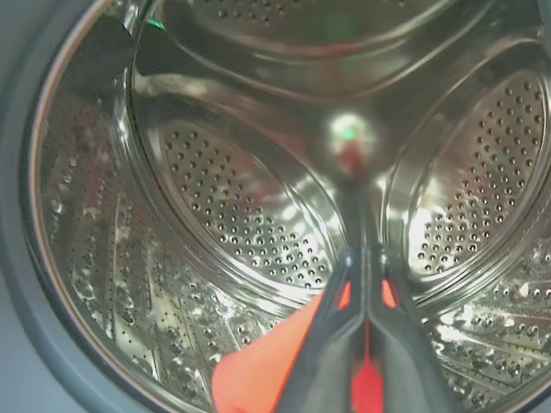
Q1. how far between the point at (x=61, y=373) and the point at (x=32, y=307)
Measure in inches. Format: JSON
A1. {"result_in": 1.6}

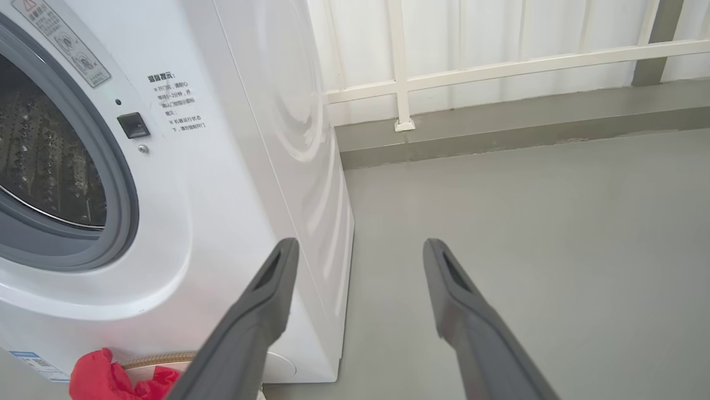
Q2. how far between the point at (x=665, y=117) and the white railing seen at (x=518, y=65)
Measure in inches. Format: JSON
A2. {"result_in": 18.5}

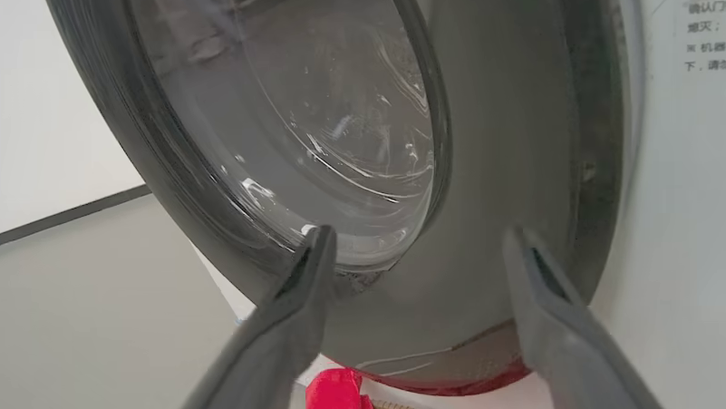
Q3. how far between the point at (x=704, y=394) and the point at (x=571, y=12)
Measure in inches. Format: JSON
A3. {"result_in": 9.1}

